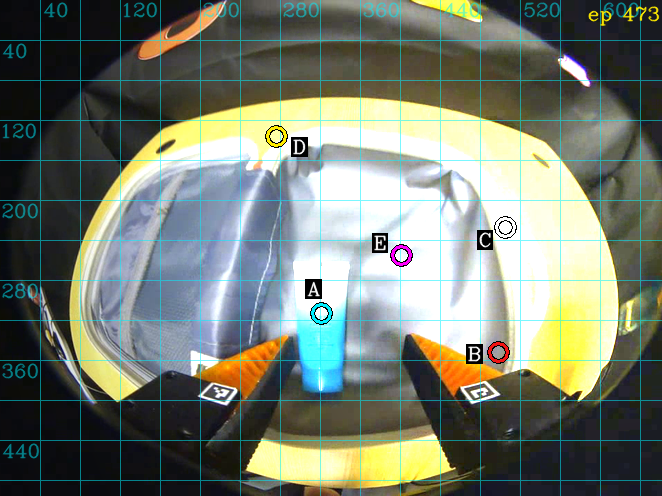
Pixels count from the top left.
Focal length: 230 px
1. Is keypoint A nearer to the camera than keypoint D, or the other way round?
keypoint A
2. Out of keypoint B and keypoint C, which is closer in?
keypoint B
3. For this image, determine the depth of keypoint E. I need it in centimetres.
19.1 centimetres
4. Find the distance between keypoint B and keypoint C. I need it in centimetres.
11.5 centimetres
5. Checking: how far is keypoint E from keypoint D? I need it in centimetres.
27.6 centimetres
